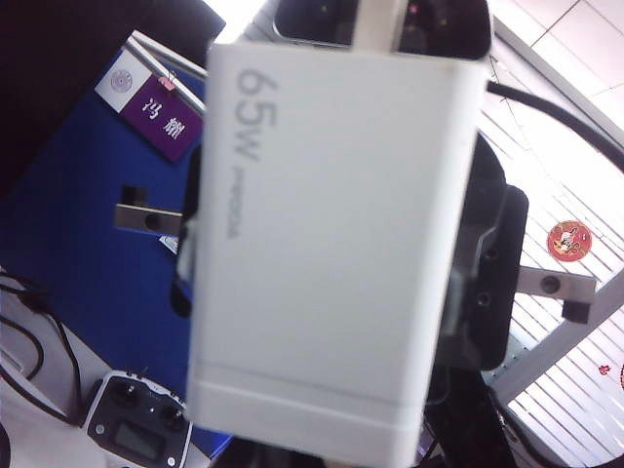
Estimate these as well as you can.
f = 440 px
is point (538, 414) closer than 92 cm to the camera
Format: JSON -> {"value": false}
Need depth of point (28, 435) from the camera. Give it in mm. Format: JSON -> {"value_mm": 541}
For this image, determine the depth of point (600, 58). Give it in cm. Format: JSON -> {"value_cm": 184}
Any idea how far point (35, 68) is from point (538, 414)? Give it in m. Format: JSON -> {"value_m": 2.20}
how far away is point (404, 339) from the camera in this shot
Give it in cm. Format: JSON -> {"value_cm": 7}
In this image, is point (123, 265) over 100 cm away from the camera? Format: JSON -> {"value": false}
